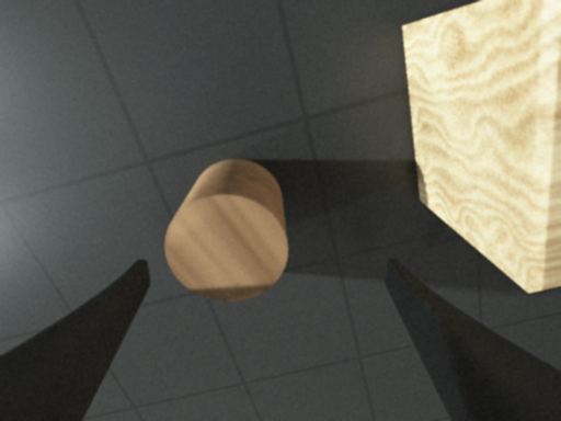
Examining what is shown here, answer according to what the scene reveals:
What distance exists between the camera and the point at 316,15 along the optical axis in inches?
3.33

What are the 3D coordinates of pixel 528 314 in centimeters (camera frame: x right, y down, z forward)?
(9.5, 4.0, 12.6)

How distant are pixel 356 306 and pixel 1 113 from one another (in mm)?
126

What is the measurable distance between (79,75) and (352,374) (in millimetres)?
141

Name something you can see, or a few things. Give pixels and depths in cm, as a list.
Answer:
- cylinder (229, 232): 7.4 cm

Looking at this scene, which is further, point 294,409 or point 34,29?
point 294,409

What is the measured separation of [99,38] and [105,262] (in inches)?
2.67

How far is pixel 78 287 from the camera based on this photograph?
0.375ft

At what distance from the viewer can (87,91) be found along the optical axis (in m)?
0.090

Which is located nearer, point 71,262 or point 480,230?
point 480,230

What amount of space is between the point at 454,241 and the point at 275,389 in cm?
9.2

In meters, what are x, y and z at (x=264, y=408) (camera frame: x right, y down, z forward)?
(-0.007, 0.085, 0.142)

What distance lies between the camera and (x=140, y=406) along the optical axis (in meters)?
0.139

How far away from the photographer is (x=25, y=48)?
8.5cm

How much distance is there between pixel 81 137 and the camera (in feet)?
0.309

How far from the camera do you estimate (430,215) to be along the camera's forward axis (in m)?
0.108

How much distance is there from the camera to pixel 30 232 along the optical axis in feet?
0.346

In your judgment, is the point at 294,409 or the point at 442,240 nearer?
the point at 442,240
